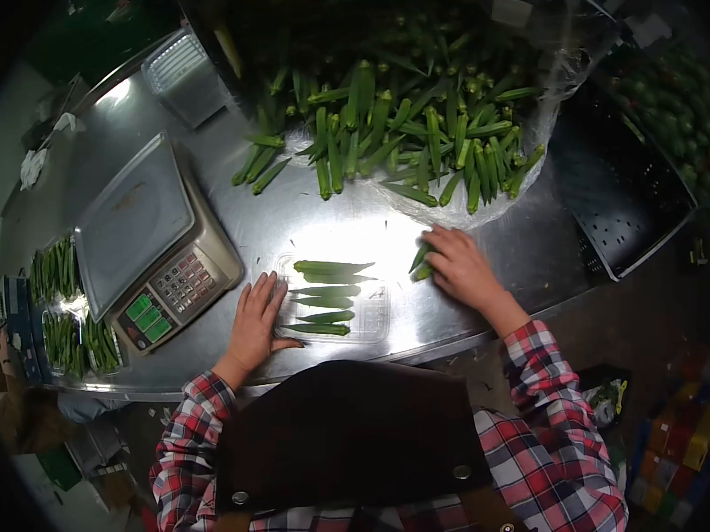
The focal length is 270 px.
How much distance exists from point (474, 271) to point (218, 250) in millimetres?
414

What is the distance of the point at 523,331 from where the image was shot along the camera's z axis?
1.069 feet

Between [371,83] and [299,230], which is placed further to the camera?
[299,230]

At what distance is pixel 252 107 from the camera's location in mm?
427

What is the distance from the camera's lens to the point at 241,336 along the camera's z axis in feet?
1.25

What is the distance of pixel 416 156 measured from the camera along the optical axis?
457 mm

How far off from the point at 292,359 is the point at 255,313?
0.395 feet

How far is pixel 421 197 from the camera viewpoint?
0.47m

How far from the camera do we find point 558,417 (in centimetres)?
21.3

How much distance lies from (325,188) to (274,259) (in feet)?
0.51

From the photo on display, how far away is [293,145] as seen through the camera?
19.30 inches

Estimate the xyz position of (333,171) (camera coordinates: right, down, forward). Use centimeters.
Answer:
(-3.9, -16.4, 45.4)

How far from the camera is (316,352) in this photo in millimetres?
458

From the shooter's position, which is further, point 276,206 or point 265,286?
point 276,206

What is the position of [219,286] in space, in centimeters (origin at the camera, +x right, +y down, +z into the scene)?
(-24.0, 3.6, 44.0)

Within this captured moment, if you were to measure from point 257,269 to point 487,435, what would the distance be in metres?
0.43

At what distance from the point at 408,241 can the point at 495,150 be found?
0.777ft

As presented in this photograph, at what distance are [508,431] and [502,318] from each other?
210 millimetres

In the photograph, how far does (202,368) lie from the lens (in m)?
0.44

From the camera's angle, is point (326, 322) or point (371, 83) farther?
point (326, 322)

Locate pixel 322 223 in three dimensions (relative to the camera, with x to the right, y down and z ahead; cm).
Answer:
(-5.8, -7.5, 48.0)
